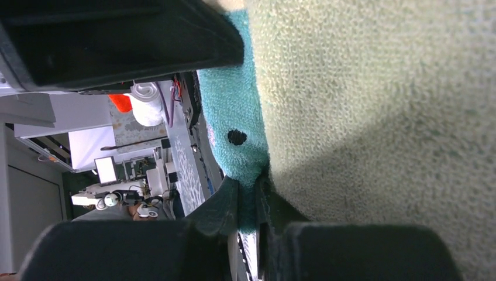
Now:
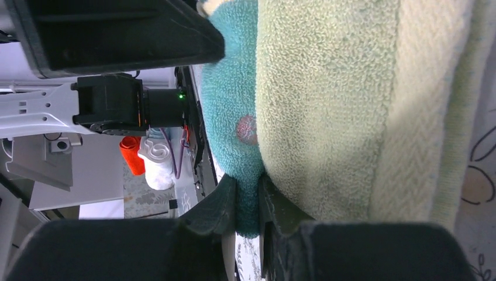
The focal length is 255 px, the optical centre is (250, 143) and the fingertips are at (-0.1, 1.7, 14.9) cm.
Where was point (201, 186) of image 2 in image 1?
[198, 150]
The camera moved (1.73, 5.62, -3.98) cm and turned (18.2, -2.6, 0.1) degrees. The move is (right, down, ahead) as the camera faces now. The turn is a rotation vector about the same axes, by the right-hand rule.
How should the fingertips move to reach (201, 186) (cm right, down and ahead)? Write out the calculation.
Match in image 1: (198, 150)
Lens distortion: small
Corrected for the turn = (198, 150) rotated by (-18.2, 2.6, -0.1) degrees = (207, 234)
Shift in y = 234 - 186 = 48 px
Pixels from centre = 234 - 143 = 91 px
Depth = (focal length * move down - pixels from centre * move ahead) / shift = (255 * 5.62 - 91 * (-3.98)) / 48 = (1433.1 - (-362.18)) / 48 = 1795.28 / 48 = 37.4 cm
Right of the camera = (x - centre x) * depth / focal length = (201 - 250) * 37.4 / 255 = -7.2 cm
Down from the camera = (y - centre y) * depth / focal length = (186 - 143) * 37.4 / 255 = 6.3 cm
From the fingertips = (right, down, depth) - fingertips = (-7.2, 6.3, 37.4) - (-0.1, 1.7, 14.9) = (-7.1, 4.6, 22.5) cm
Would closing now pinch that exact spot? no
